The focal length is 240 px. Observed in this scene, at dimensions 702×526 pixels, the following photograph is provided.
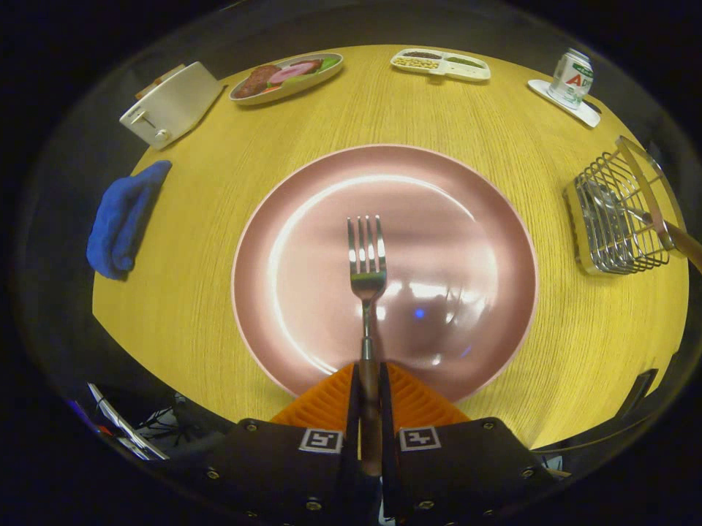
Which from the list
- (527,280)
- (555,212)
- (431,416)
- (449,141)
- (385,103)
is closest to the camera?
(431,416)

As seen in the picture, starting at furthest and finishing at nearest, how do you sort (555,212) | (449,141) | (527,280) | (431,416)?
(449,141), (555,212), (527,280), (431,416)

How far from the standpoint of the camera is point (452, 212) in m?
0.153

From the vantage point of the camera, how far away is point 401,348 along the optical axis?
0.457 feet

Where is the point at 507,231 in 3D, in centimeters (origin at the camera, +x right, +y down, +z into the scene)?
(10.4, -2.5, 13.2)

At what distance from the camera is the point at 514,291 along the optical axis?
0.409ft

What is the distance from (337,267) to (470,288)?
92 millimetres

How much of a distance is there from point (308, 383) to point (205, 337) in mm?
114

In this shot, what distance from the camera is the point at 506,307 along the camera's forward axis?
126 millimetres

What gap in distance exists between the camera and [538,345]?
4.68 inches

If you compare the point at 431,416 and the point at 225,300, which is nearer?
the point at 431,416

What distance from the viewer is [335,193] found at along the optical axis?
17.3cm

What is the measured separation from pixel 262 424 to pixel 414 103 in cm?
33.4

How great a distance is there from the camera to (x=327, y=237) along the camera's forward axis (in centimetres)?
16.9

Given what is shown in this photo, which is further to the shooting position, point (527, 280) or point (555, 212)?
point (555, 212)

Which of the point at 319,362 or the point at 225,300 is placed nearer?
the point at 319,362

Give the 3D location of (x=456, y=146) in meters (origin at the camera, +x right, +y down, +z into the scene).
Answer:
(0.096, -0.127, 0.179)

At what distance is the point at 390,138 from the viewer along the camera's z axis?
0.634ft

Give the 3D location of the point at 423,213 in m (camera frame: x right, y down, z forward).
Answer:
(0.051, -0.041, 0.158)

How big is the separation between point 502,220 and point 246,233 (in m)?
0.180

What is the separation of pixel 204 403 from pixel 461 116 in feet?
1.432

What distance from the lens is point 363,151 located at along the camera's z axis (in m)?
0.153

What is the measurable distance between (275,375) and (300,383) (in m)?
0.017
